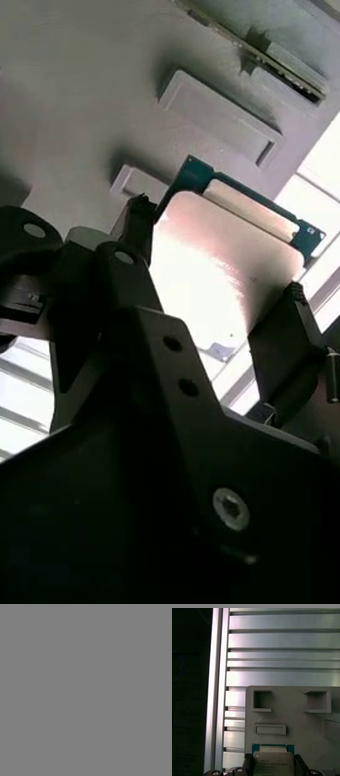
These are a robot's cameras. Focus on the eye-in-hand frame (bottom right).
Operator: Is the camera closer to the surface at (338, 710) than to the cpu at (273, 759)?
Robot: no
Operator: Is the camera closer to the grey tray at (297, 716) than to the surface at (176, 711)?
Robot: yes
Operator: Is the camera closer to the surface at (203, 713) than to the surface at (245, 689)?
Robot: no
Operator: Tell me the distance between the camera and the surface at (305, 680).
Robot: 268 mm
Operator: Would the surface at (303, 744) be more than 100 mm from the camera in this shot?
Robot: yes
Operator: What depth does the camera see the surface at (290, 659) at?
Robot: 274 mm
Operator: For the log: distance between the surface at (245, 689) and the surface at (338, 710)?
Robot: 176 mm
